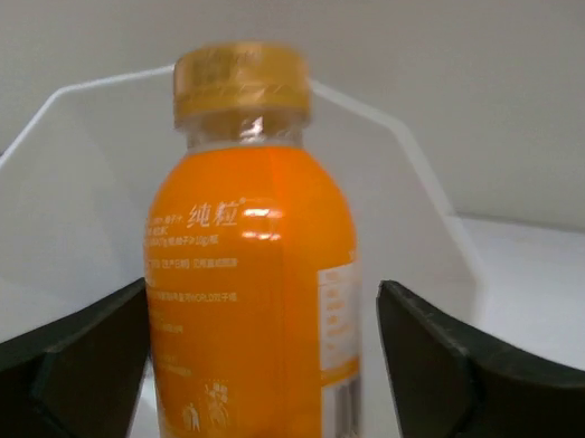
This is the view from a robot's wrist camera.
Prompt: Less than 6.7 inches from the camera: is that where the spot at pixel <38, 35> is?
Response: nope

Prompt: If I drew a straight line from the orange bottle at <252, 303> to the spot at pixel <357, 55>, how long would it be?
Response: about 12 inches

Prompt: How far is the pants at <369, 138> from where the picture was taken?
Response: I can't tell, because I don't see any pants.

